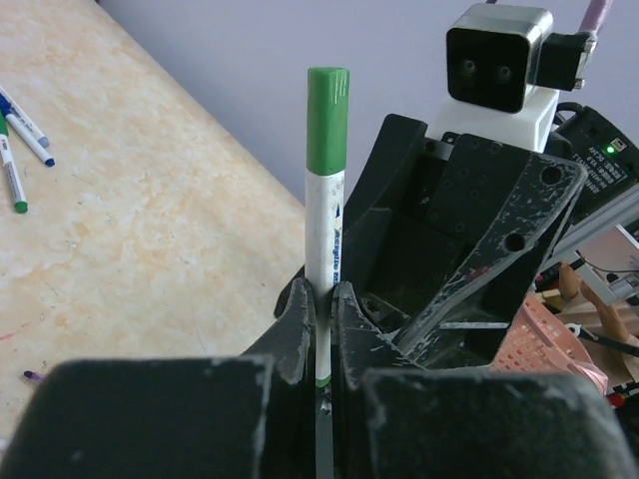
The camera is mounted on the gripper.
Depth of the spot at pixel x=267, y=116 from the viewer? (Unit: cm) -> about 80.4 centimetres
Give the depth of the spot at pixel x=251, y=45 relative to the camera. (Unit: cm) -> about 75.6 centimetres
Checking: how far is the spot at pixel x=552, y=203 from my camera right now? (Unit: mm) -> about 156 millimetres
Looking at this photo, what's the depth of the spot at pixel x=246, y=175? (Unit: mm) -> about 723 millimetres
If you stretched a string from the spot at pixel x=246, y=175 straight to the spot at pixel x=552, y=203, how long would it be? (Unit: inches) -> about 24.6 inches
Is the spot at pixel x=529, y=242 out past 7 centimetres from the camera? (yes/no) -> yes
